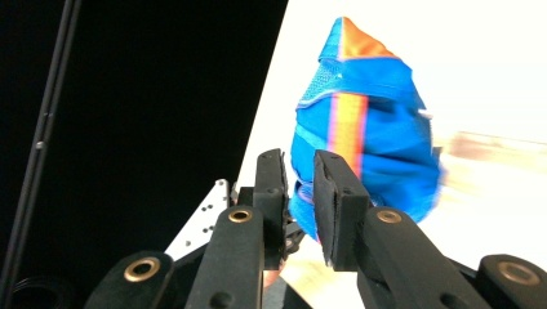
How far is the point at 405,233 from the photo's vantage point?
6.4 centimetres

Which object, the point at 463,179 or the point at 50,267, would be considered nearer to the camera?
the point at 463,179

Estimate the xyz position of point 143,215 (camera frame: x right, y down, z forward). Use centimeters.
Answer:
(-59.5, 28.4, 128.7)

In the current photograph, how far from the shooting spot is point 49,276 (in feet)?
3.820

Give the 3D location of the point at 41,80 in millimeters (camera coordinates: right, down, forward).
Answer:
(-794, -254, 956)

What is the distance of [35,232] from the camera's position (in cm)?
108.7

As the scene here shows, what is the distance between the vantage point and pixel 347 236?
78 millimetres

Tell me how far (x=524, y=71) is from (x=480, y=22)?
7.3cm

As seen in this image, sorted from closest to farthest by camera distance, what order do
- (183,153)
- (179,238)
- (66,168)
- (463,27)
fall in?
(179,238), (463,27), (66,168), (183,153)

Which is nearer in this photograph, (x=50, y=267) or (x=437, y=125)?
(x=437, y=125)

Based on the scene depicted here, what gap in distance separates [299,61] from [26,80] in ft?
3.185

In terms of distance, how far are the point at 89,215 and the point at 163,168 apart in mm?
350

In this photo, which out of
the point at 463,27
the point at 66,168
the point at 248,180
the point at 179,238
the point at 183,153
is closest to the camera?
the point at 179,238

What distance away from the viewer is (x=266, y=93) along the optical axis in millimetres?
614

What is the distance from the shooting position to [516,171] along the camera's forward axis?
0.248m

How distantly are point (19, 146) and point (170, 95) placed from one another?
54.6 centimetres

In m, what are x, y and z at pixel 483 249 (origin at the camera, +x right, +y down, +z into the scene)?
(0.195, 0.089, 0.259)

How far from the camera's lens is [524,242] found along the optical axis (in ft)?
0.778

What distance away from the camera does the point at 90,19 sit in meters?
0.976

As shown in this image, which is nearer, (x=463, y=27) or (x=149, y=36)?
(x=463, y=27)

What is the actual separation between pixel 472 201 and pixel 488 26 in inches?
7.13

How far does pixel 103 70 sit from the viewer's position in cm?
103.9

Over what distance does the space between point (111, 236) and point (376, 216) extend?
1433mm
